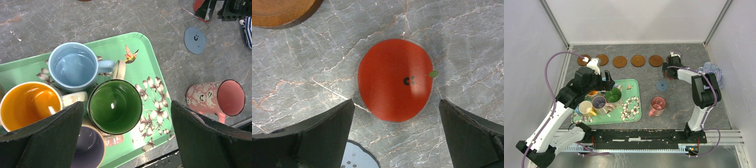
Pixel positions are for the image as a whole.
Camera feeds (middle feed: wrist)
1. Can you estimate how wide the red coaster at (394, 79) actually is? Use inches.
Roughly 3.2 in
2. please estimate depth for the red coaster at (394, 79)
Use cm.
Roughly 15.6 cm
